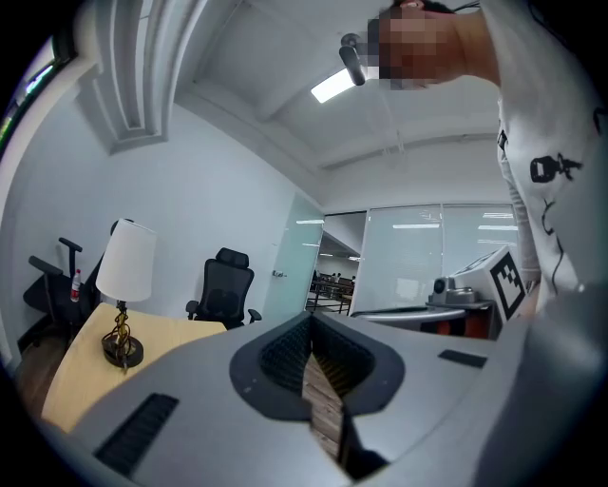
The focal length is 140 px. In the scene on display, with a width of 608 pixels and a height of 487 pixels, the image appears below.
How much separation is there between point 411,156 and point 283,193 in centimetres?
224.8

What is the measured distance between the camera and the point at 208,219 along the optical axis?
141.9 cm

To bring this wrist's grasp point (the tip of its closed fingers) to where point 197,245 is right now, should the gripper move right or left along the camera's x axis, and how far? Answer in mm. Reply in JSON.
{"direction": "left", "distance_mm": 1195}

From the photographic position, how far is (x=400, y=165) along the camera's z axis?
2002 millimetres

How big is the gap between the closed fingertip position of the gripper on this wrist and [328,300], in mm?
3822

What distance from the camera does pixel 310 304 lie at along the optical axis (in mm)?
3244

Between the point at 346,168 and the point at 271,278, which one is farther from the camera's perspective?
the point at 346,168

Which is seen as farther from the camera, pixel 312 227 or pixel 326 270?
pixel 326 270

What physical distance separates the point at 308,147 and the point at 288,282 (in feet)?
8.404

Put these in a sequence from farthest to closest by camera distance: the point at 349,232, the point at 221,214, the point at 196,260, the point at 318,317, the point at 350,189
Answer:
the point at 349,232, the point at 350,189, the point at 221,214, the point at 196,260, the point at 318,317

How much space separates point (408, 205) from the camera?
179.0cm

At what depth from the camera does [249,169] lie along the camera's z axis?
173.5 cm

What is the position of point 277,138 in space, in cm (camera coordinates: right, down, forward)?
(-48.3, -175.9, 210.8)

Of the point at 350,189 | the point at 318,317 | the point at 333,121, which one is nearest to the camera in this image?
the point at 318,317

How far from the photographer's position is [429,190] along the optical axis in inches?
64.47

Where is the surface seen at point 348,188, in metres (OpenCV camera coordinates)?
(0.797, -1.011, 2.585)

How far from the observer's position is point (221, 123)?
1427 mm

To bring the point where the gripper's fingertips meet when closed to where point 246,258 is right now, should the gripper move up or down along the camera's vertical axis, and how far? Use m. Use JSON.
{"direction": "down", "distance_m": 0.127}

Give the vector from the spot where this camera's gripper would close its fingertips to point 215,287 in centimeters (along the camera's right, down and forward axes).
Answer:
(-90.9, 40.1, 113.6)

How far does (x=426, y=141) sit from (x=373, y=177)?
1104mm

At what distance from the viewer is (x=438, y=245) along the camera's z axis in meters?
1.427

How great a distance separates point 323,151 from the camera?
2612 mm

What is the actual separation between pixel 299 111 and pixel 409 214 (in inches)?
90.89

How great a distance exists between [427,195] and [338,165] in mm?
1833

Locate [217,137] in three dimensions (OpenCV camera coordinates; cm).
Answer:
(-111.4, -130.5, 138.7)

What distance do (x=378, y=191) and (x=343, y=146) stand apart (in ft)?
3.674
